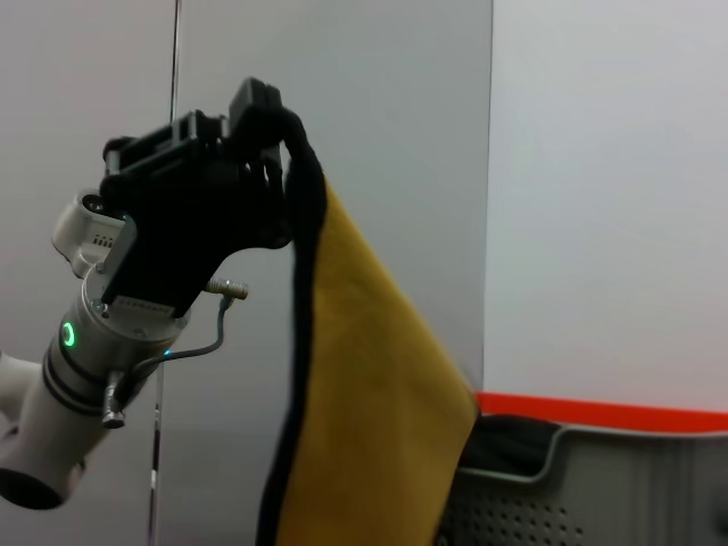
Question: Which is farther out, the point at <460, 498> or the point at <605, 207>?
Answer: point at <605, 207>

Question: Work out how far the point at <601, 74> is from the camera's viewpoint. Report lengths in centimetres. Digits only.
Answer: 78.5

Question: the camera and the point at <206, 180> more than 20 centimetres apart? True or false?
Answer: true

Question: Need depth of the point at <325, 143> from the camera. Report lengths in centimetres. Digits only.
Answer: 81.6

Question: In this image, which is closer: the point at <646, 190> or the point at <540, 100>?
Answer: point at <646, 190>

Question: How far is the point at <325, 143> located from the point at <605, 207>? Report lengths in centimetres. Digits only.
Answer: 32.6

